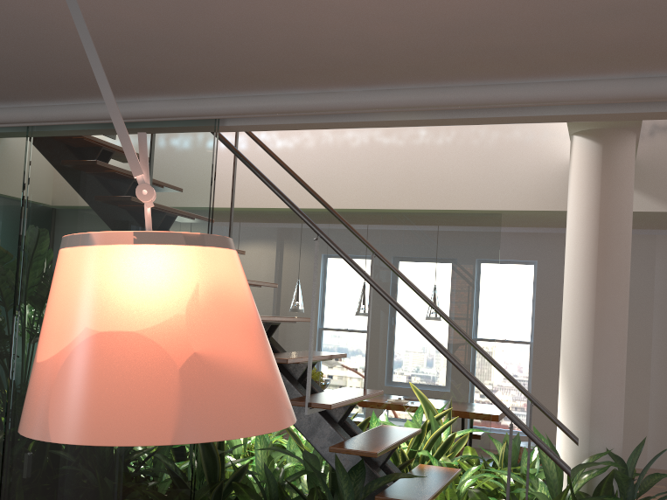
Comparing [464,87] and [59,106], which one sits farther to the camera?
[59,106]

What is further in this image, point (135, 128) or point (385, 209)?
point (385, 209)

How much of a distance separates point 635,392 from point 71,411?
8971mm

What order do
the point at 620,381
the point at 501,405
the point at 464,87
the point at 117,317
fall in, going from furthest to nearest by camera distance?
the point at 620,381
the point at 501,405
the point at 464,87
the point at 117,317

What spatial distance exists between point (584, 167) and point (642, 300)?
5470 millimetres

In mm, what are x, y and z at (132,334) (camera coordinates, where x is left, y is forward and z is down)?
(226, 862, 95)

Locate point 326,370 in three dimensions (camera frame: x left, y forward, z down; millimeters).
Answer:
(49, 5414, 844)

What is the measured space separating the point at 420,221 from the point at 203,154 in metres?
2.49

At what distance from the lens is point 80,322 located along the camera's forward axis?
0.88m

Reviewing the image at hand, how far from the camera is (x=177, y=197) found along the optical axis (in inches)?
122

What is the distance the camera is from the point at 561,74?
2.50 m

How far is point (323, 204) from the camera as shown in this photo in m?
3.98

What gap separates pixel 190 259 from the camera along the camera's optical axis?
3.01ft

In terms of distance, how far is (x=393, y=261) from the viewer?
533cm

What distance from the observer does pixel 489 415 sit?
5017 millimetres

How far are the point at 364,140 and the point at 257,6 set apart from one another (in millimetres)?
3277

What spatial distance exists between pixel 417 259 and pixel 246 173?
1381 mm

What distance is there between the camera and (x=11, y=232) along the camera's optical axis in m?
3.35

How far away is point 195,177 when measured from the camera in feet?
10.1

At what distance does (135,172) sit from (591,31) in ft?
5.07

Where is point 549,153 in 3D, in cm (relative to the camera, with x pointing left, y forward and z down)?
(-135, 492, -60)

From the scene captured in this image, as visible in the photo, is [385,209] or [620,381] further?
[385,209]

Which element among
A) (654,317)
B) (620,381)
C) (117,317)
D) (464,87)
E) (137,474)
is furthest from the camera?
(654,317)
